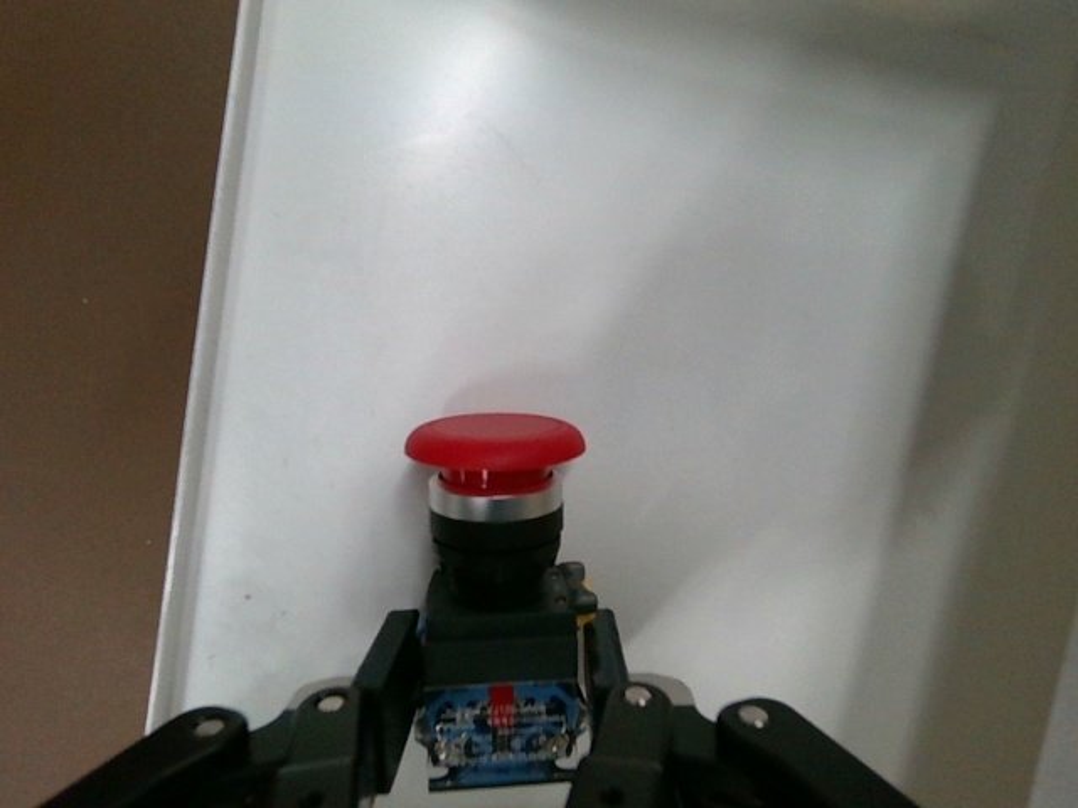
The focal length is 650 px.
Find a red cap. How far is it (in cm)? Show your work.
Position in the image: (489, 453)
Edges: (408, 454), (578, 454)
Apparent size = 578 − 408 = 170 px
Actual size ≈ 3.7 cm
Depth = focal length × actual size / apparent size = 650 × 3.7 / 170 = 14.1 cm
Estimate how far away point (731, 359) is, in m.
0.17
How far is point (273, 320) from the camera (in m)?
0.15
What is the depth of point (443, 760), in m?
0.14
